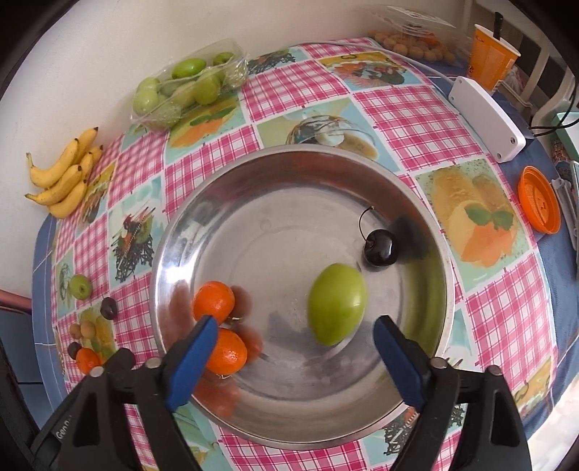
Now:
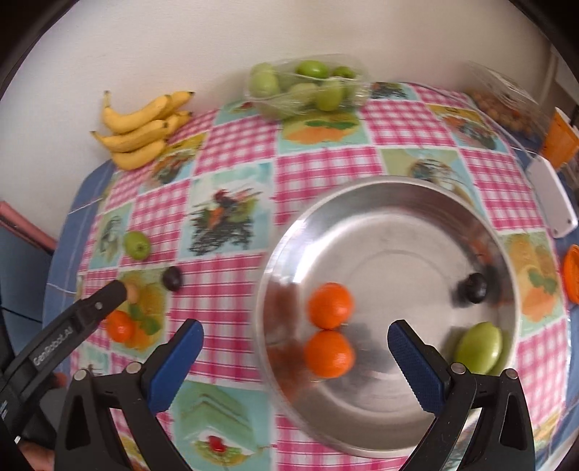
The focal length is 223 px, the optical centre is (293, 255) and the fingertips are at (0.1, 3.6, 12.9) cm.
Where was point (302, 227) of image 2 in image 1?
[176, 235]
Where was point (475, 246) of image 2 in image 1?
[375, 198]
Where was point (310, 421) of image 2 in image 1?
[226, 420]
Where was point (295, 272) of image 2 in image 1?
[182, 279]
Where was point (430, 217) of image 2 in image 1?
[313, 182]
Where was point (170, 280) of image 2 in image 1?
[107, 310]
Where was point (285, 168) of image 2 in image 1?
[172, 177]
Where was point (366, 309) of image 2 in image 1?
[256, 298]
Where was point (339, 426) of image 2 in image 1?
[258, 421]
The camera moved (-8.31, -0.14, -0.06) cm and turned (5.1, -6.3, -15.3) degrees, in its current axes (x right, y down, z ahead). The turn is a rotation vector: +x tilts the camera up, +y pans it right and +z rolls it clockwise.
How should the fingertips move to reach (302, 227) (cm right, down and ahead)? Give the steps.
Match in image 1: (176, 235)
Lens distortion: too large to triangulate
Depth by eye ≈ 18.7 cm
Right of the camera = (x - centre x) * depth / focal length = (302 - 293) * 18.7 / 223 = 0.8 cm
Down from the camera = (y - centre y) * depth / focal length = (227 - 255) * 18.7 / 223 = -2.3 cm
Offset = (right, down, depth) - fingertips = (0.8, -2.3, 18.7) - (0.1, 3.6, 12.9) = (0.7, -5.9, 5.8) cm
Would the fingertips close on that exact spot? no
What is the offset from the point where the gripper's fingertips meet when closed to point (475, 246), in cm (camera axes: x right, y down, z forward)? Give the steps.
Match in image 1: (375, 198)
Lens distortion: too large to triangulate
Depth by eye ≈ 16.0 cm
Right of the camera ≈ 17.4 cm
Down from the camera ≈ -0.8 cm
Offset = (right, down, depth) - fingertips = (17.4, -0.8, 16.0) - (0.1, 3.6, 12.9) = (17.3, -4.4, 3.1) cm
Would the fingertips close on that exact spot? no
